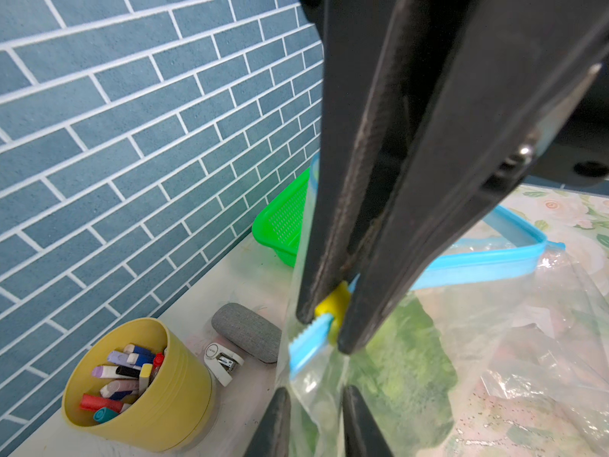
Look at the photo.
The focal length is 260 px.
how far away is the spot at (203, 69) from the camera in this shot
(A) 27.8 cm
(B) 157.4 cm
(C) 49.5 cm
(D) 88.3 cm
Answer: C
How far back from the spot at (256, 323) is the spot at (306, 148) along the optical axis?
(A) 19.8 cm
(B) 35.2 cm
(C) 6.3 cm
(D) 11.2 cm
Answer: B
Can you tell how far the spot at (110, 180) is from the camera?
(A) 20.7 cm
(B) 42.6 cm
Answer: B
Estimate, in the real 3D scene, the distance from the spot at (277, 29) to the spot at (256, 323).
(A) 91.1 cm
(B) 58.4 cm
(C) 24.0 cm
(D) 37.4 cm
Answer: B
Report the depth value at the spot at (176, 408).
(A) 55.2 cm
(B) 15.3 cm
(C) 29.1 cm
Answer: C
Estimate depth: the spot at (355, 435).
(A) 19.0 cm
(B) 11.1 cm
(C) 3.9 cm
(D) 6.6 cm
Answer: D
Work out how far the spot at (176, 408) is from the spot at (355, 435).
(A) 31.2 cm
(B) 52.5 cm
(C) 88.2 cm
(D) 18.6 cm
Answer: A
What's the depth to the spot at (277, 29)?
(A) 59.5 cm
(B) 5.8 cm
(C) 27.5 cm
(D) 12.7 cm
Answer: A
